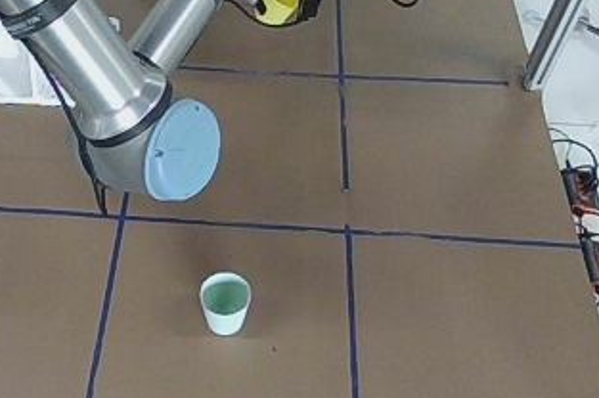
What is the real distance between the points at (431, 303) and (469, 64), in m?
0.62
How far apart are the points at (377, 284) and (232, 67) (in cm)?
57.9
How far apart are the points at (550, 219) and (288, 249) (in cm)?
47.4
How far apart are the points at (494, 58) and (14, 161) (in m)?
1.01
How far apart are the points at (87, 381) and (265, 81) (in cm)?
72.8
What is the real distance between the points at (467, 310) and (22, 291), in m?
0.73
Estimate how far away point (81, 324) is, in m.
1.13
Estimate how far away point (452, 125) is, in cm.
139.1
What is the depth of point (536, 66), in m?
1.39
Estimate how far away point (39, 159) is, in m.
1.33
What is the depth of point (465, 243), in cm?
122.3
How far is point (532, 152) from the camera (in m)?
1.34
